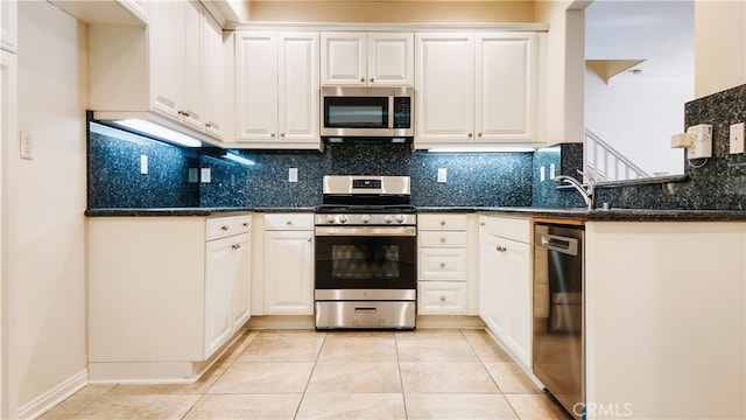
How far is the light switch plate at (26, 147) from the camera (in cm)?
166.9
